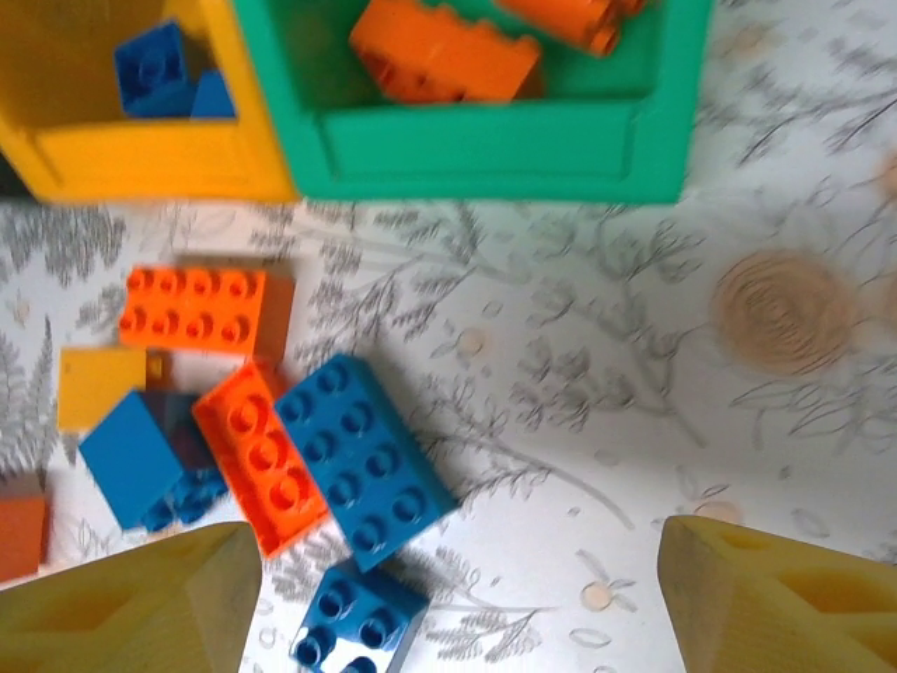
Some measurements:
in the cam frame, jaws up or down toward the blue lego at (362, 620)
Down.
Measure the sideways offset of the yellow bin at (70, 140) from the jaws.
Left: 5.5 inches.
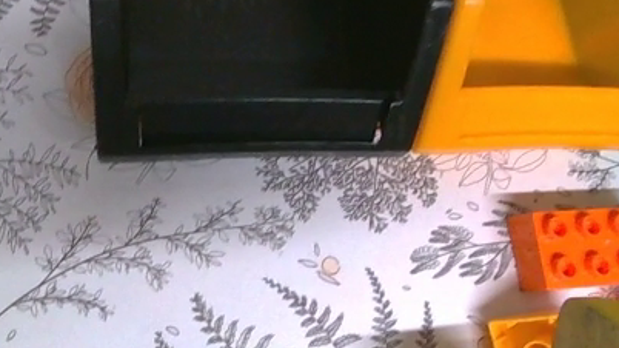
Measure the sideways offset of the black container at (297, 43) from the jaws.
Right: 0.9 inches.
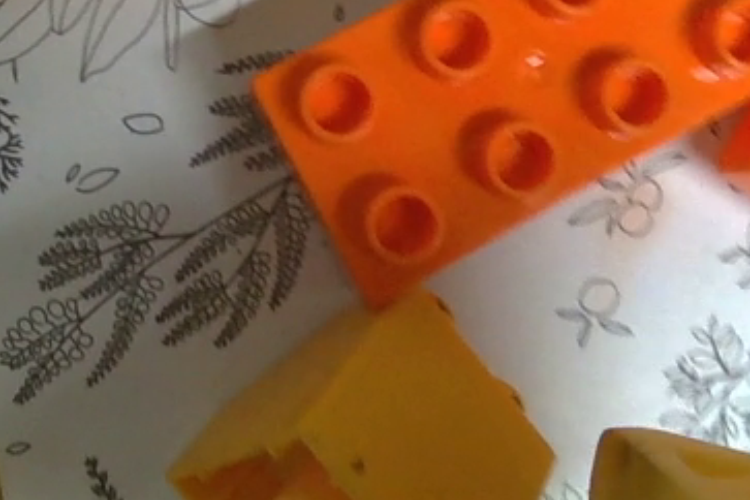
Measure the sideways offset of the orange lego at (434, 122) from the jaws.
Right: 0.7 inches.
